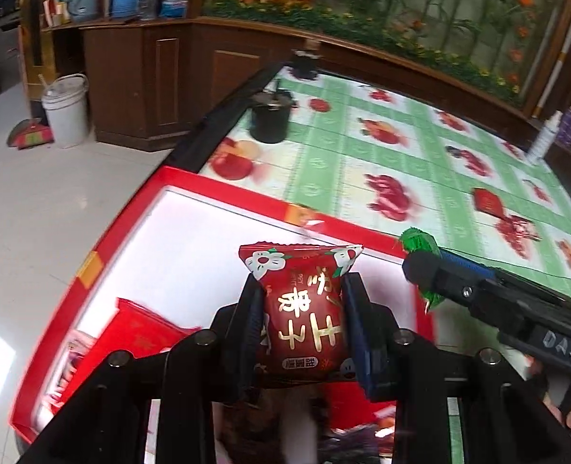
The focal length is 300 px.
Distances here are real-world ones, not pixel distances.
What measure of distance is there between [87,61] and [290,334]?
5.787 ft

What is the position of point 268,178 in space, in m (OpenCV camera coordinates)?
(-0.020, -0.063, 0.346)

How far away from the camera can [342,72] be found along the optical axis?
120.4 centimetres

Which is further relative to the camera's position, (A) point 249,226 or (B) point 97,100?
(B) point 97,100

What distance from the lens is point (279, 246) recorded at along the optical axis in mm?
129

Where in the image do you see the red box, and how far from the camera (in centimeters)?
(202, 183), 27.1 centimeters

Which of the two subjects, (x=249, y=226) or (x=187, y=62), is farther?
(x=187, y=62)

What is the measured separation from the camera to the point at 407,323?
23.5cm

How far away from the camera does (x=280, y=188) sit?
33.6 cm

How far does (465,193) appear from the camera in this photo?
406 millimetres

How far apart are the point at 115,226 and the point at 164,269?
53 millimetres

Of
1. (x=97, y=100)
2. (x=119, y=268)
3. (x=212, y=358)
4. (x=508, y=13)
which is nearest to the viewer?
(x=212, y=358)

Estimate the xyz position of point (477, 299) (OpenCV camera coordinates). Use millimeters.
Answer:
(93, 35, 120)

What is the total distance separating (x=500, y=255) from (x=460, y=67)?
129.2cm

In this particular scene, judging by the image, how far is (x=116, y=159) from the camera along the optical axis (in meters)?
1.442

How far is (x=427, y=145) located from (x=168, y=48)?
129.3cm

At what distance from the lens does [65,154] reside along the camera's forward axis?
4.558 feet

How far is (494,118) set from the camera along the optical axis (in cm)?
117.7
